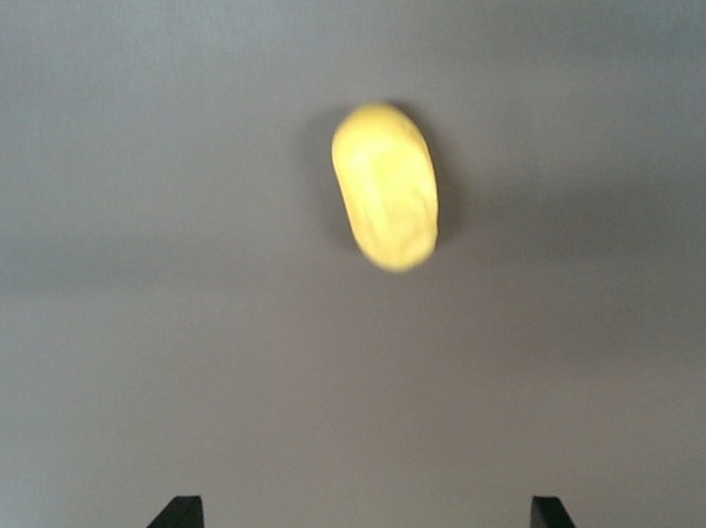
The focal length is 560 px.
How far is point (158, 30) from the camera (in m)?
0.295
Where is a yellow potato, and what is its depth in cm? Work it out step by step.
Location: (384, 168)
Endpoints: (365, 105), (411, 266)
Apparent size = sqrt((411 - 365)^2 + (266 - 105)^2) = 167 px
Actual size ≈ 9.1 cm
Depth = focal length * actual size / apparent size = 560 * 9.1 / 167 = 30.5 cm
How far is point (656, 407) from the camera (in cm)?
41.7
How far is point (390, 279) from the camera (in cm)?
36.7
